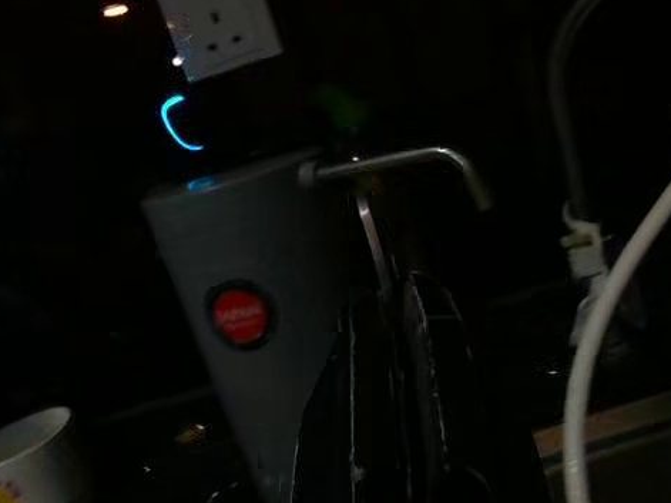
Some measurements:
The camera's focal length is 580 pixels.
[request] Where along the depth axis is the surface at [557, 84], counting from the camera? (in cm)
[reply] 36.4 centimeters
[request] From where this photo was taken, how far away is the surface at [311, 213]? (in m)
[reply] 0.361 meters
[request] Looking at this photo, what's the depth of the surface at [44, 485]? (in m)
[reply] 0.455 meters
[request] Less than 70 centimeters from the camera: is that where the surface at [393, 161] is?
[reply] yes
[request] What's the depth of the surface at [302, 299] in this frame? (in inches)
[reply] 14.4 inches
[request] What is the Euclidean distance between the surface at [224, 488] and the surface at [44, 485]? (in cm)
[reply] 13.5 centimeters
